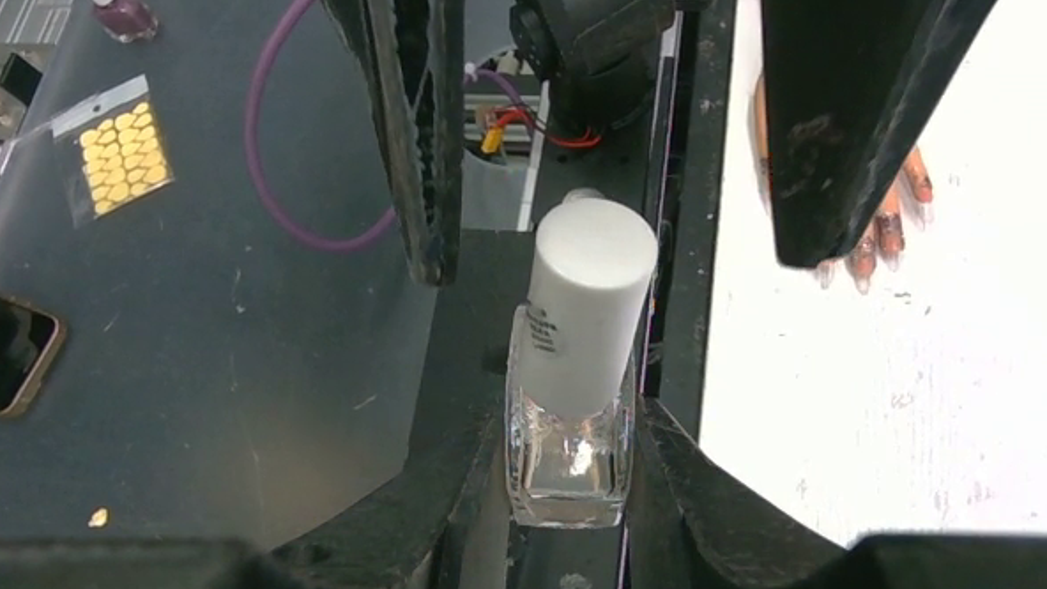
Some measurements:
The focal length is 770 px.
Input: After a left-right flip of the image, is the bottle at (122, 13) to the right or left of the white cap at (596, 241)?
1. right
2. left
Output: 1
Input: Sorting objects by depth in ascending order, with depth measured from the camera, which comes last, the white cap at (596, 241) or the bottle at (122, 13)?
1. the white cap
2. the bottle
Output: 2
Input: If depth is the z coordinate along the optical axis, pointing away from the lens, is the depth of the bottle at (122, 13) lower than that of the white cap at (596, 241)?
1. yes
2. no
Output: 2
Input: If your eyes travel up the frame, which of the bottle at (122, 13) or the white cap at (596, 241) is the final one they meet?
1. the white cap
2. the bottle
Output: 2
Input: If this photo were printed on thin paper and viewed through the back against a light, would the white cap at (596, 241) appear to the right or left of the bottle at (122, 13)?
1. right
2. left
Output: 2
